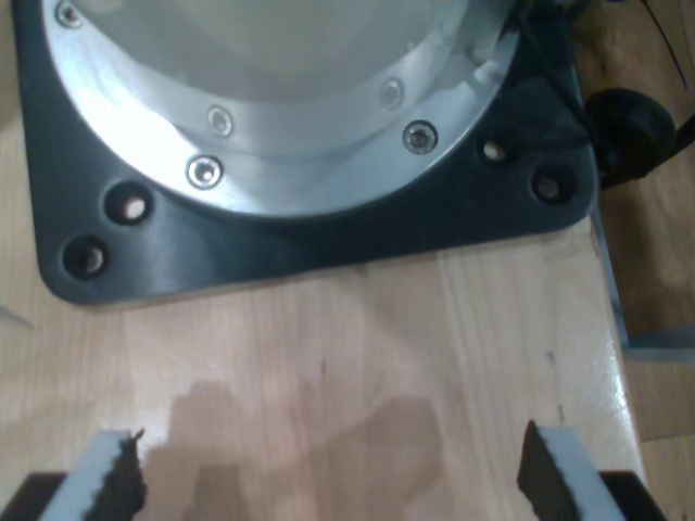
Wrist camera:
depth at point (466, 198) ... 17.5 cm
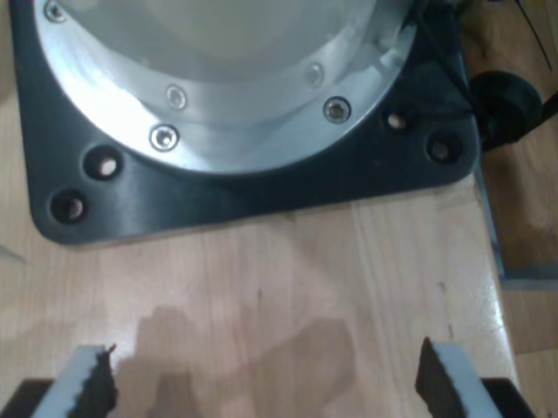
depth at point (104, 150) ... 17.5 cm
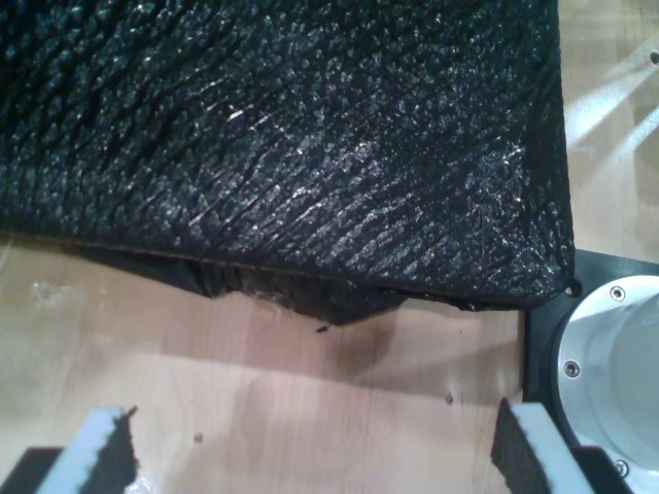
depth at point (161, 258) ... 31.2 cm
